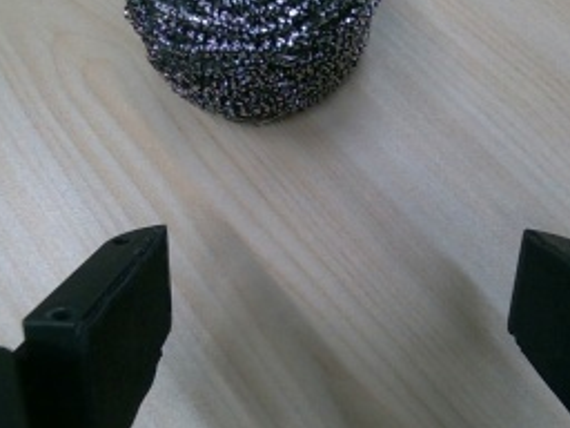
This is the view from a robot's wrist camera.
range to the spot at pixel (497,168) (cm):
12
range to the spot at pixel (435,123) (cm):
13
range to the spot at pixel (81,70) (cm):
14
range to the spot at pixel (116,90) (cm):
14
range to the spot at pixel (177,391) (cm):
12
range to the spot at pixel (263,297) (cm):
12
